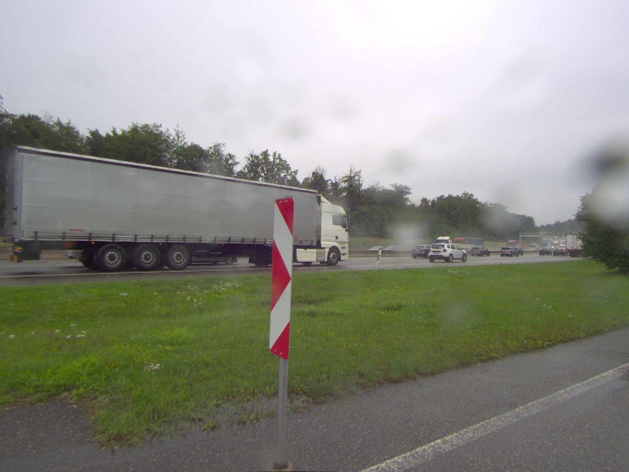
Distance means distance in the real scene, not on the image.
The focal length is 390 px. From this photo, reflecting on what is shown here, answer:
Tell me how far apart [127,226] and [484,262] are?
21821 millimetres

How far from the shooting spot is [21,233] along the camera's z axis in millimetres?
12011

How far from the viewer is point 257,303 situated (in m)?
9.45

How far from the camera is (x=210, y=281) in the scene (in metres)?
11.0

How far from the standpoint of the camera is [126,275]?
11570 mm

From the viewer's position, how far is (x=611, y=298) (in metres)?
9.55

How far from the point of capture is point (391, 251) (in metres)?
52.2

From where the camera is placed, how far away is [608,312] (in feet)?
25.6

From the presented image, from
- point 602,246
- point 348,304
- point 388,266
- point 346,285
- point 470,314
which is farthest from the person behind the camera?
point 602,246

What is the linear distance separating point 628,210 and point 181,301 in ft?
69.7

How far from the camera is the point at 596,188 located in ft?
68.2

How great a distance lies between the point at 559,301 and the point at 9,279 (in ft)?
43.0

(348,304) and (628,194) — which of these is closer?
(348,304)

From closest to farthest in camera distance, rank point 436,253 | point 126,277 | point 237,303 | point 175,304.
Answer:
point 175,304 → point 237,303 → point 126,277 → point 436,253

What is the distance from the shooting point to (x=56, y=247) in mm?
14076

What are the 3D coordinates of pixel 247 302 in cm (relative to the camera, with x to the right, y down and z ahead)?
(-169, 159, 958)

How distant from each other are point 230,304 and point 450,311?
4.96m

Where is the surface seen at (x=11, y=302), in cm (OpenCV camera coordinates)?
(-589, 124, 723)

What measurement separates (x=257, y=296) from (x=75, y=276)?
5.21 m

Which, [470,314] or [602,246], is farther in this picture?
[602,246]

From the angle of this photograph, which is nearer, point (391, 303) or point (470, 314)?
point (470, 314)

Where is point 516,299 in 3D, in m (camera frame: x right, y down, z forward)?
(4.55, 1.37, 8.95)

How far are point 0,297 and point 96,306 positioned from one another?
1833mm
